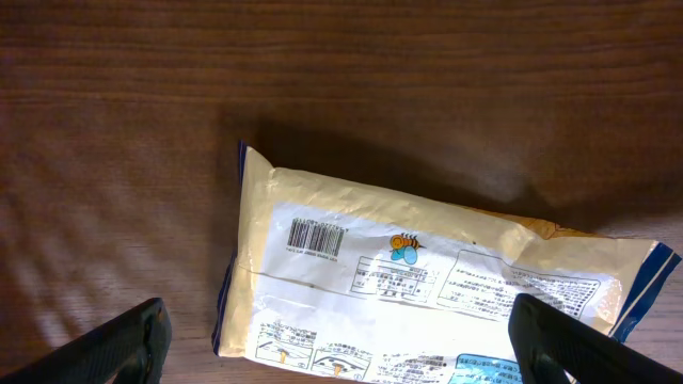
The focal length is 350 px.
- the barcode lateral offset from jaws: left by 0.012 m
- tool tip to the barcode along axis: 0.068 m
